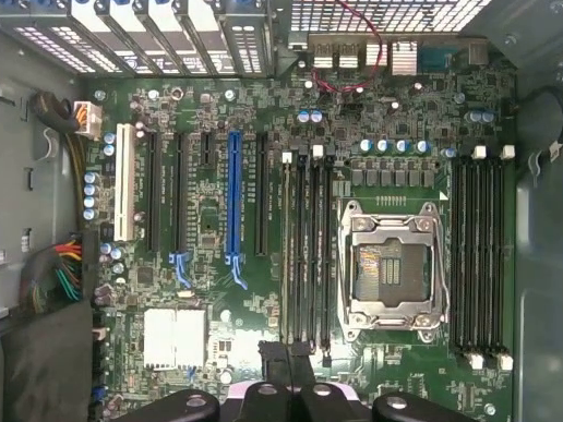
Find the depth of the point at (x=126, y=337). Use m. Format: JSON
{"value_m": 0.324}
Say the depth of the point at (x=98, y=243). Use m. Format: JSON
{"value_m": 0.317}
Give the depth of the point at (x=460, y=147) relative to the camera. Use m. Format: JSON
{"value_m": 0.308}
